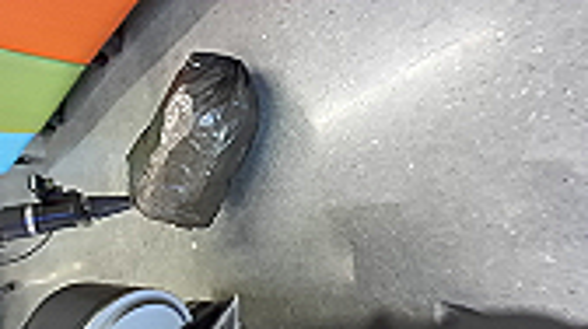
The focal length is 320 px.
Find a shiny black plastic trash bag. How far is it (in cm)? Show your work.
Position in the image: (197, 145)
Endpoints: (155, 220), (234, 60)
Span in the image = sqrt((234 - 155)^2 + (220 - 60)^2) = 178 px
Physical span ≈ 35.3 cm
Distance from the camera = focal length * physical span / span in the image = 320 * 35.3 / 178 = 63.5 cm
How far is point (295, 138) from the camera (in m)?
0.671
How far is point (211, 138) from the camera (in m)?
0.593
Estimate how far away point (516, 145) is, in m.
0.444
